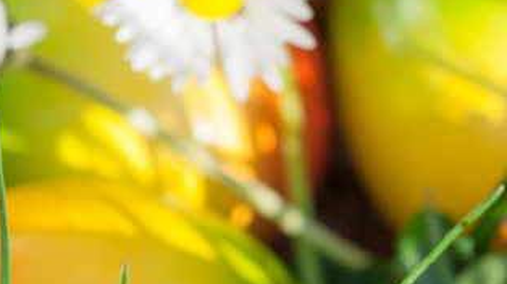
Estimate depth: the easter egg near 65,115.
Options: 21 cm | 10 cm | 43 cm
21 cm
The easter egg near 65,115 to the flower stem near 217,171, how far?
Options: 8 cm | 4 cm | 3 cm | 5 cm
3 cm
